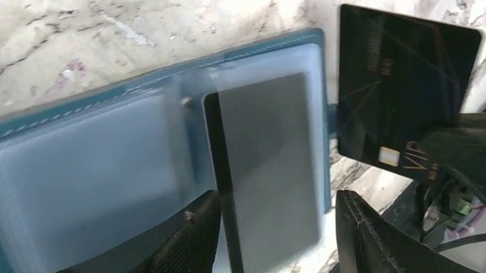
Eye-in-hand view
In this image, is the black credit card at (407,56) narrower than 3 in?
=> Yes.
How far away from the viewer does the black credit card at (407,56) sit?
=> Approximately 6.1 in.
